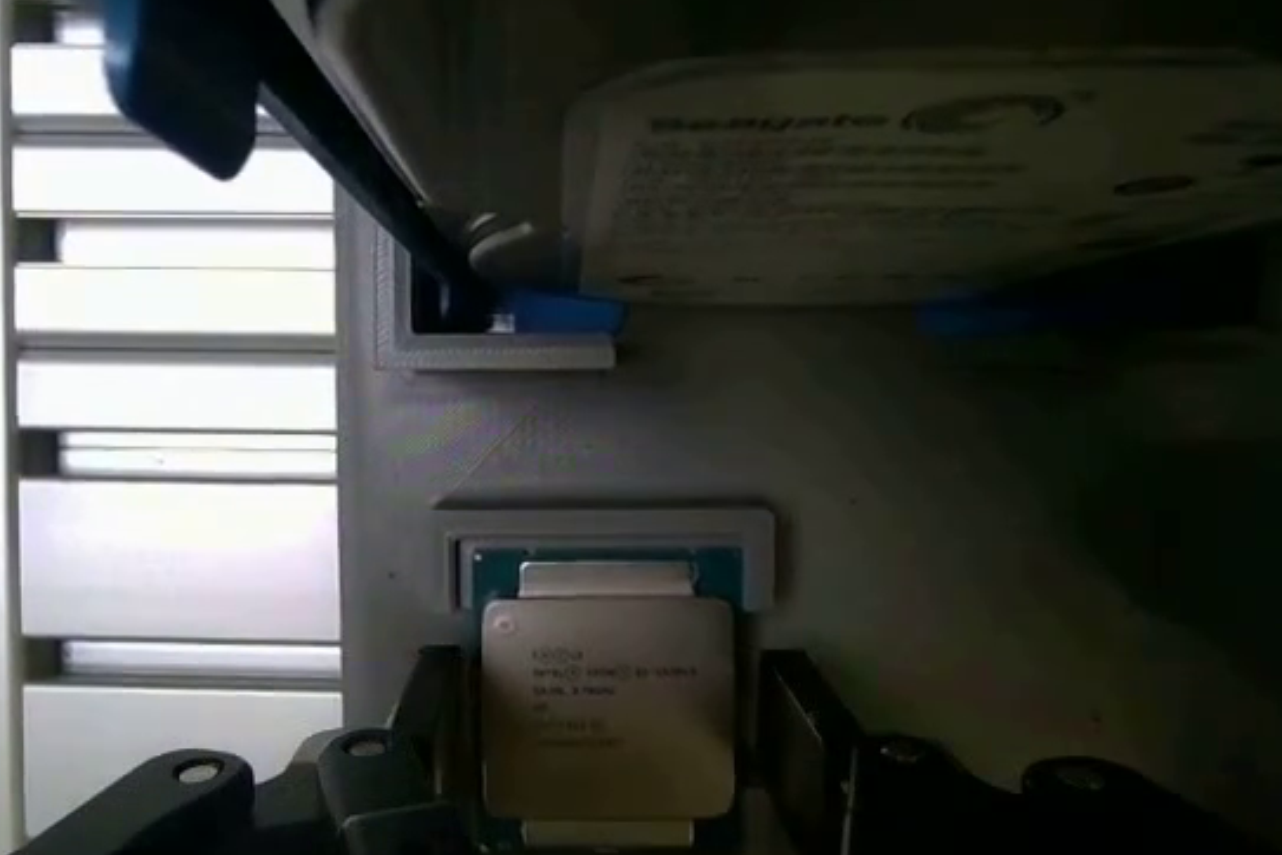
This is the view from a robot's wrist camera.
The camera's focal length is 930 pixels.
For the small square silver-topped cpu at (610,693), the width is 0.040 m.
